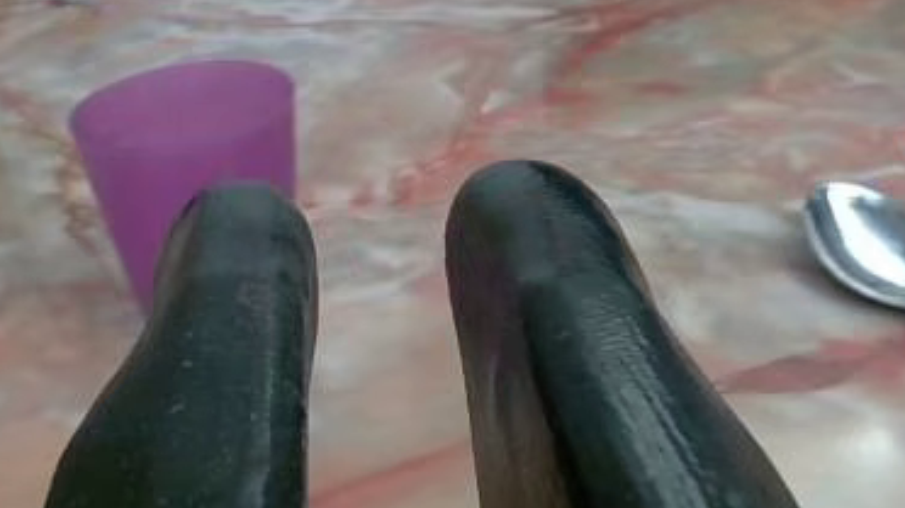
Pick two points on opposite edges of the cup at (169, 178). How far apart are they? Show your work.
Real span ≈ 6.6 cm
Edges: (100, 206), (295, 129)
Apparent span = sqrt((295 - 100)^2 + (206 - 129)^2) = 210 px
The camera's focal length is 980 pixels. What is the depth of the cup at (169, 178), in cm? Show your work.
Depth = focal length * real span / apparent span = 980 * 6.6 / 210 = 30.8 cm
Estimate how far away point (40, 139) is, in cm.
53.2
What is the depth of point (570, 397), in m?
0.068
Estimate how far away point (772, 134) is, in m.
0.434
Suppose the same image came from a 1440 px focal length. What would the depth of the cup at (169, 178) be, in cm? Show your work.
Depth = focal length * real span / apparent span = 1440 * 6.6 / 210 = 45.3 cm
